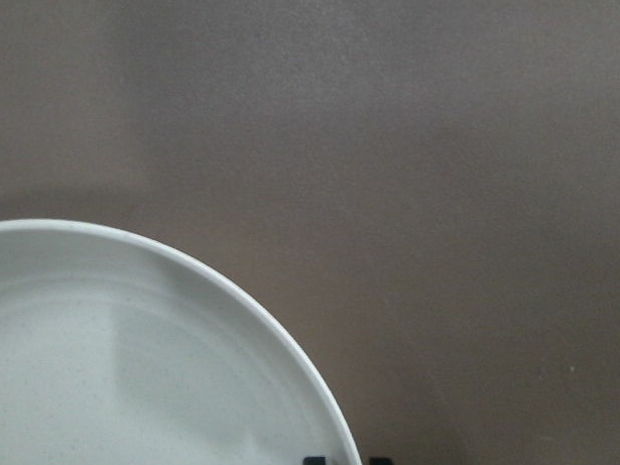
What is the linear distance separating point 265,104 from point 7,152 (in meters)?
0.095

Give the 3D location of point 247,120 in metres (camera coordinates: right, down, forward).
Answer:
(-0.022, -0.039, 0.164)

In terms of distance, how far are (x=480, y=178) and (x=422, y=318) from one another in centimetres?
5.3

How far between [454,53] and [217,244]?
0.106m

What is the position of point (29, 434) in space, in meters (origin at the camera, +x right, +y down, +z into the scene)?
(-0.099, 0.071, 0.162)

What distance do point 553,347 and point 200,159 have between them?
0.461 feet

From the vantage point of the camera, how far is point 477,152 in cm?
16.2

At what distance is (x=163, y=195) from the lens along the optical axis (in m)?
0.166

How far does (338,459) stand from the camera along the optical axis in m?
0.150

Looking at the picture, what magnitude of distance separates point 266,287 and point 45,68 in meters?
0.111

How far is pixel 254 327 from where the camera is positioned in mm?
155

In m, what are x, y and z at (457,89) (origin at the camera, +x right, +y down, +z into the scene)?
(0.051, -0.050, 0.162)

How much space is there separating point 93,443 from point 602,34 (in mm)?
227

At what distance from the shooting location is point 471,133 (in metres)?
0.162

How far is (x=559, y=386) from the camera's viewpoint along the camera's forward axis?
6.43 inches

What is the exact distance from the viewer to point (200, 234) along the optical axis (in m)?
0.166

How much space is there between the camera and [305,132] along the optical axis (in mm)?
164

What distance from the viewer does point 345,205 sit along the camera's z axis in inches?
6.46
